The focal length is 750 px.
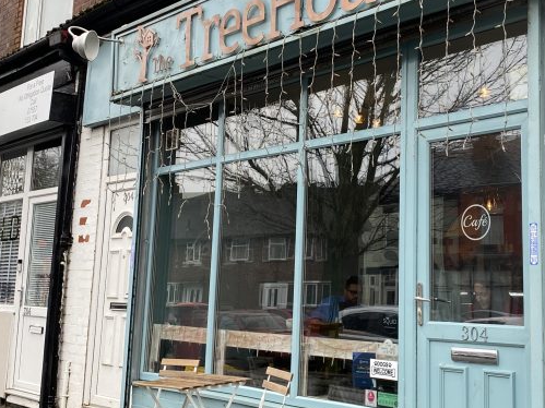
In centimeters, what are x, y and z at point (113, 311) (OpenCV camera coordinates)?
(-167, 112, 813)

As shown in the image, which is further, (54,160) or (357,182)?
(54,160)

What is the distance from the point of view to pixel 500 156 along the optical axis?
15.5ft

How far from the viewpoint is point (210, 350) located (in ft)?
22.7

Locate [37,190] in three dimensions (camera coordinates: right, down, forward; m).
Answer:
(-3.03, -0.19, 9.93)

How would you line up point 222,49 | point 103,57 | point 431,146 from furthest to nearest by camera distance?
point 103,57 → point 222,49 → point 431,146

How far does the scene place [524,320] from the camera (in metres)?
4.45

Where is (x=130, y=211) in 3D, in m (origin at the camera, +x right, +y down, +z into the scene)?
(-1.51, 0.07, 8.15)

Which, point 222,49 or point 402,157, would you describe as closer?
point 402,157

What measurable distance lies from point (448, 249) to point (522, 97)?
1.11 meters

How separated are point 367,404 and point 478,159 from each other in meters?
1.93

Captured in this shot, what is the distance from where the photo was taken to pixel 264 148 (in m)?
6.56

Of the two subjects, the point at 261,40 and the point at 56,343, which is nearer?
the point at 261,40

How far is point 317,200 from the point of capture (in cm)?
608

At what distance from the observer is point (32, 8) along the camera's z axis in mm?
11288

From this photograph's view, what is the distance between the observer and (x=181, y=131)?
7.64 metres

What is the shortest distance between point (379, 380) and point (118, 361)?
3.47m

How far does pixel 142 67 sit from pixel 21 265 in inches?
152

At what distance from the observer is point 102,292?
8.35 meters

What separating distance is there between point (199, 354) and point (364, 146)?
8.78ft

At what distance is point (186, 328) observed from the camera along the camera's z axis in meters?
7.34

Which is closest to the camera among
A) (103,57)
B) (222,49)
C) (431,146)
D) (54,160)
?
(431,146)

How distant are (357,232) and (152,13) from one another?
3.41 m
